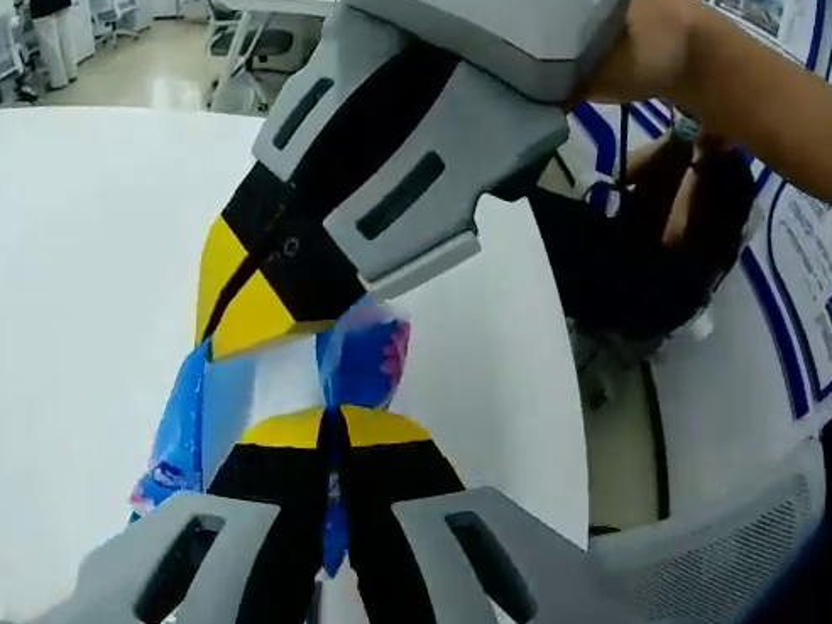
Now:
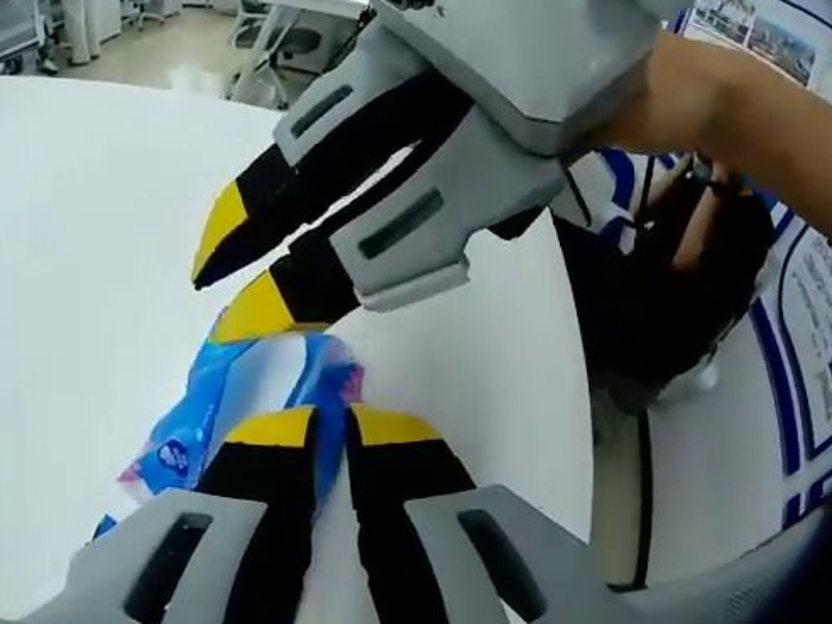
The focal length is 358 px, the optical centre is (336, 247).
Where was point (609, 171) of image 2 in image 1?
[589, 138]
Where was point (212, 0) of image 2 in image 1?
[182, 11]
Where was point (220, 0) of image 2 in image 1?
[190, 10]
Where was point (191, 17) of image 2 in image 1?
[164, 29]
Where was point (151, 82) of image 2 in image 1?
[131, 99]
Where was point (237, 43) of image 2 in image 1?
[212, 51]
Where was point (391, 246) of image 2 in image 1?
moved
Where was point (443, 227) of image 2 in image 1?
moved
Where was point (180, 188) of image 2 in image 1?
[174, 198]
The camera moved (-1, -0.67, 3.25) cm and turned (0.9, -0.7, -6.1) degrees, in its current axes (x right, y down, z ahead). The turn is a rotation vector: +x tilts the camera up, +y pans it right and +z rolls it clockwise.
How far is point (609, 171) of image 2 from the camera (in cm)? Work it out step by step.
In image 1: (589, 138)
Lens distortion: too large to triangulate
Estimated depth ~ 163.4 cm
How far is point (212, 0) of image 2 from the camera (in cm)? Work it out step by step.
In image 1: (182, 11)
Lens distortion: too large to triangulate
Estimated depth ~ 355.7 cm
